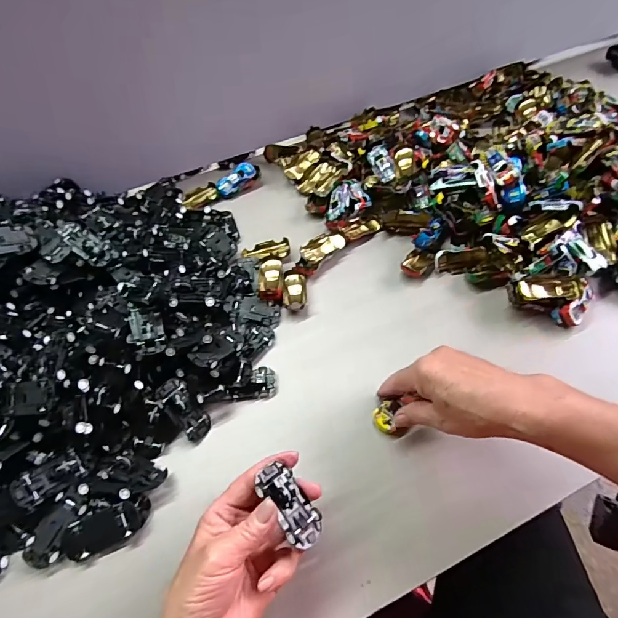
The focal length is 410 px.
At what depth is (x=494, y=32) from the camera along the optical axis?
103.1 cm

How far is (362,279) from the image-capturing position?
1.687ft

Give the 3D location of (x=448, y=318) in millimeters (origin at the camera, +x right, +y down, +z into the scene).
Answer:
(158, 11, 462)

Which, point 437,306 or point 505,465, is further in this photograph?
point 437,306

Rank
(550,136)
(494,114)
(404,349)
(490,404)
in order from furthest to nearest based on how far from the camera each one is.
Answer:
(494,114) → (550,136) → (404,349) → (490,404)

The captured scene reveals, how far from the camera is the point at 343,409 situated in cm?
41.9

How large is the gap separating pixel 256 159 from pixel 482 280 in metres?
0.390

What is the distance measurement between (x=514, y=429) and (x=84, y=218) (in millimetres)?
517

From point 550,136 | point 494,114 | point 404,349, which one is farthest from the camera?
point 494,114

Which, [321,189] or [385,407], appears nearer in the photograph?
[385,407]

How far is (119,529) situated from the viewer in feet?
1.164

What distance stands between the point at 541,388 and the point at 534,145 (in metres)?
0.391

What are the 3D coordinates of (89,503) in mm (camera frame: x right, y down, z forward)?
(-197, 174, 366)

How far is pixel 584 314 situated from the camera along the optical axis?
17.46 inches

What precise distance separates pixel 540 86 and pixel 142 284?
2.119 feet

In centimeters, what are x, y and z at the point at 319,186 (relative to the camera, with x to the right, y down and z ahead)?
(1.5, -17.7, 59.1)

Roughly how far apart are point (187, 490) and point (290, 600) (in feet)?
0.438

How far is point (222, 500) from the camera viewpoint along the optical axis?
321mm

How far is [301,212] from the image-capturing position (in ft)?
1.920

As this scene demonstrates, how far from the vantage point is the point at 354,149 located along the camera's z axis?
600mm

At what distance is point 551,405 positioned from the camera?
284 mm

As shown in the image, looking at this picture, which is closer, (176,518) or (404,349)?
(176,518)

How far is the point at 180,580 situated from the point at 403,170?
1.624 ft
